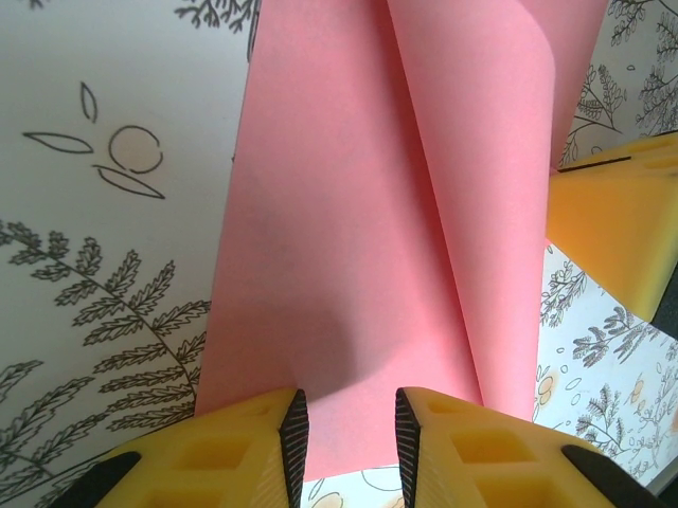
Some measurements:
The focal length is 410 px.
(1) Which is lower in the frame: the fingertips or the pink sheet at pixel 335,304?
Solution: the fingertips
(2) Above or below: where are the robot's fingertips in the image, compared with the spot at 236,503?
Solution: above
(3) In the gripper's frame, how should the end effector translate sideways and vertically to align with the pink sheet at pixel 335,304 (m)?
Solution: 0.003 left; 0.022 up
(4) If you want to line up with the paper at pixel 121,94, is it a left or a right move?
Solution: left
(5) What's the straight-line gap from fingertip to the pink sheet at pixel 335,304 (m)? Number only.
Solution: 0.024
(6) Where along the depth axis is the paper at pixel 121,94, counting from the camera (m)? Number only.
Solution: 0.060
